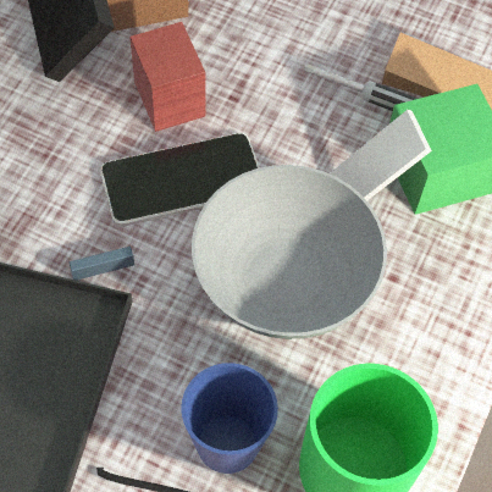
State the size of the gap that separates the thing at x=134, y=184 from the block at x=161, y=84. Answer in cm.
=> 2.6
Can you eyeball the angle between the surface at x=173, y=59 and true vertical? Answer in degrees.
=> 90
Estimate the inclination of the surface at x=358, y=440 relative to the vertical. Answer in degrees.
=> 90
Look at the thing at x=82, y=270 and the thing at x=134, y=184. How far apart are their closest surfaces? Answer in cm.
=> 3.2
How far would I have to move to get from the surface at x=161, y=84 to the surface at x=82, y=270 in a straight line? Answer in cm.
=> 18.9
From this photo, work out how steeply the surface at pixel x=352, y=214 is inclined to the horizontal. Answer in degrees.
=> 65
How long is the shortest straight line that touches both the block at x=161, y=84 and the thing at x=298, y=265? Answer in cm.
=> 11.0
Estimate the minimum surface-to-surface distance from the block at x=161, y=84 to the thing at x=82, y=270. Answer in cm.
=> 14.1
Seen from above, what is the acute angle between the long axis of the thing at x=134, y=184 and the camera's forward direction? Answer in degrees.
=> 71
